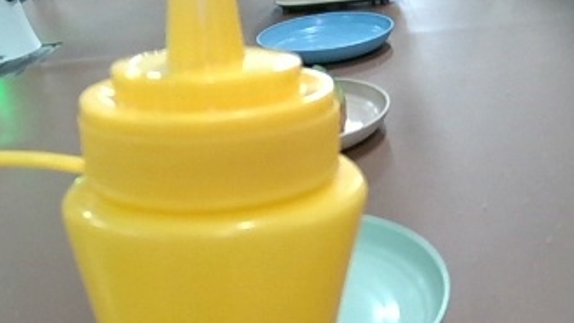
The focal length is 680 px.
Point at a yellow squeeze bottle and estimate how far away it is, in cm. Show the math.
Location: (215, 208)
Opposite edges: (67, 226), (343, 282)
Size in the image = √((343 - 67)² + (282 - 226)²) = 282 px
Real size ≈ 3.7 cm
Distance from the camera = focal length × real size / size in the image = 680 × 3.7 / 282 = 8.9 cm
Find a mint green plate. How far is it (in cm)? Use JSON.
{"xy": [396, 283], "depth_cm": 44.9}
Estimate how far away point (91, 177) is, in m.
0.087
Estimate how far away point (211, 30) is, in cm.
8.5
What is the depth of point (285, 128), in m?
0.083
